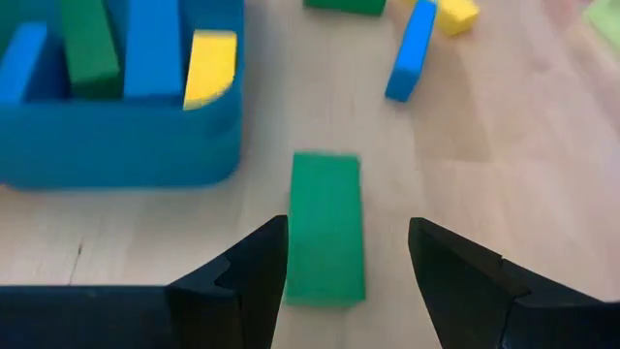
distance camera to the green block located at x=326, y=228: 12.4 centimetres.
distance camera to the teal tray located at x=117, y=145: 11.2 centimetres.
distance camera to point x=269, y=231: 9.2 centimetres.
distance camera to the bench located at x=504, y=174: 17.9 centimetres.
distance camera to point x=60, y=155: 11.5 centimetres.
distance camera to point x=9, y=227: 13.6 centimetres.
